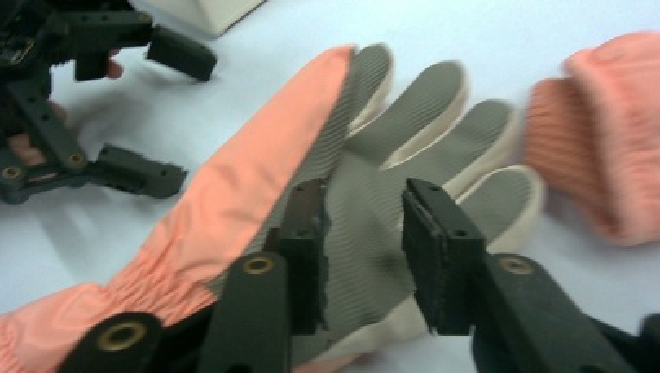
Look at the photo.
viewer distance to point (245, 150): 16.4 centimeters
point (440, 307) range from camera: 7.6 centimeters
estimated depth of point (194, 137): 21.9 centimeters
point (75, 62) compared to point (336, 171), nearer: point (336, 171)
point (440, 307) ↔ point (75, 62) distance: 24.9 centimeters
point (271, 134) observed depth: 16.3 centimeters
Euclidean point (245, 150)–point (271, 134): 1.4 centimeters
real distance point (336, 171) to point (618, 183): 10.7 centimeters
